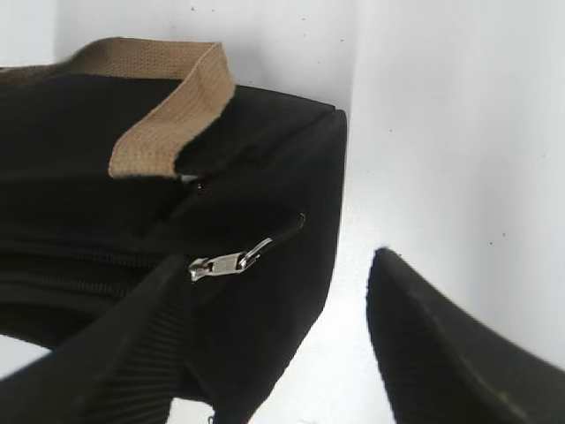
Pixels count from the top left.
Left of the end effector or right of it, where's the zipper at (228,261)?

Left

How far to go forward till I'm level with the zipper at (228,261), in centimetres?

About 5.6 cm

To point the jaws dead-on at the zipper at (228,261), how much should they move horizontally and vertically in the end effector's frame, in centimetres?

Left by 2.1 cm, down by 2.8 cm

